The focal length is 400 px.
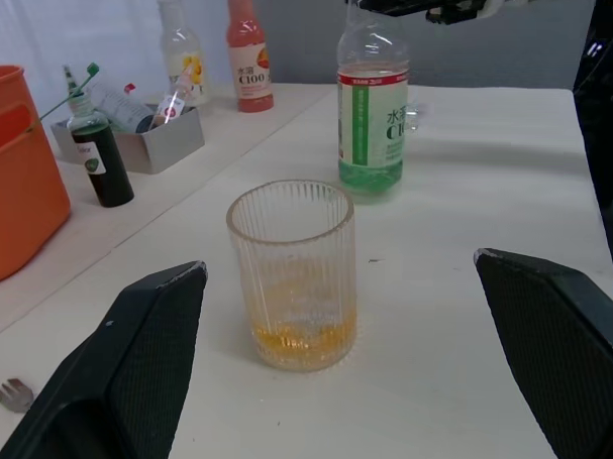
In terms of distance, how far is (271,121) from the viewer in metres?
0.627

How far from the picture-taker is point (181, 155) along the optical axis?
0.527 meters

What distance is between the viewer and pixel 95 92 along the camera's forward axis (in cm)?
54.7

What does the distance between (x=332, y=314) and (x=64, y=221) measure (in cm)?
32.9

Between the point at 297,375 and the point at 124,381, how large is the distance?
0.184 meters

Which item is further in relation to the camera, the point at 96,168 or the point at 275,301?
the point at 96,168

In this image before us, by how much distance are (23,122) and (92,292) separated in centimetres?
17.5

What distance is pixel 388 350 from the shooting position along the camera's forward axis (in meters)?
0.241

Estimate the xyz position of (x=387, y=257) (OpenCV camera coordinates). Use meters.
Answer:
(0.063, 0.022, 0.315)

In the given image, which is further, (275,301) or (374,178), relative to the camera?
(374,178)

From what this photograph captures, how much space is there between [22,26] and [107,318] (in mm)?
883

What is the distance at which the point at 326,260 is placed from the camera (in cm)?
20.3

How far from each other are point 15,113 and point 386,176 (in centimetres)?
34.1

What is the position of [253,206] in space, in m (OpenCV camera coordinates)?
(-0.031, -0.013, 0.234)

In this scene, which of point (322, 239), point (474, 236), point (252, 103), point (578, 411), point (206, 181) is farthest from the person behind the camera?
point (252, 103)

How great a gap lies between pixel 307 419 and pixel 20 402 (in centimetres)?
17.0

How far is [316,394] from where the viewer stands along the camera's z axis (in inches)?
8.67

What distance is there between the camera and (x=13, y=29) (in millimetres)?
698

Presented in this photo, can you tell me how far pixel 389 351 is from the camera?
24.0 cm

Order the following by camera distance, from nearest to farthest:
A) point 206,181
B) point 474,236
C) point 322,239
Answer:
point 322,239, point 474,236, point 206,181

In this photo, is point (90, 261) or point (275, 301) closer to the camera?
point (275, 301)

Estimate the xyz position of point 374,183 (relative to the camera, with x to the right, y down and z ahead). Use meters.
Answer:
(0.066, -0.045, 0.391)

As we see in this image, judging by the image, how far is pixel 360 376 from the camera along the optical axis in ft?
0.744
